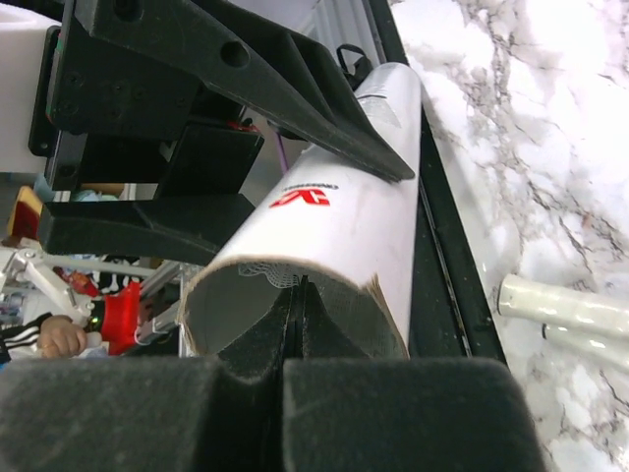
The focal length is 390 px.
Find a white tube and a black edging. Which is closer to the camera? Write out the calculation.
White tube: pixel (586, 312), depth ≈ 23.4 cm
Black edging: pixel (450, 315), depth ≈ 35.2 cm
Compare the depths: 23.4 < 35.2
Closer: white tube
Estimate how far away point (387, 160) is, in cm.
14.9
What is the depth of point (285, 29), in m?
0.160
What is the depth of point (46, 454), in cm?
2.9
